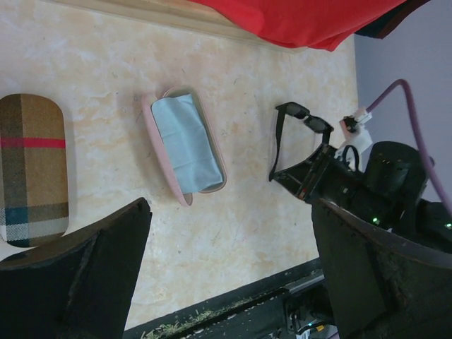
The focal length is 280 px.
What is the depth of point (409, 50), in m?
0.701
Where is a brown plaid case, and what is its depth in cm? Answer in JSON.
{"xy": [33, 171], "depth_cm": 27.5}
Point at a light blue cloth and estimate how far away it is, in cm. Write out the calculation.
Pixel: (176, 116)
Edge pixels: (169, 97), (203, 188)
Apparent span = √((203 − 169)² + (188 − 97)²) = 97 px
Actual span ≈ 14.0 cm
Depth = focal length × actual span ÷ apparent span = 280 × 14.0 ÷ 97 = 40.4 cm
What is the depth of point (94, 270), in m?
0.089
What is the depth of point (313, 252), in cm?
60.1
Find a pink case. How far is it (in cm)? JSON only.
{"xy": [184, 91], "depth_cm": 38.4}
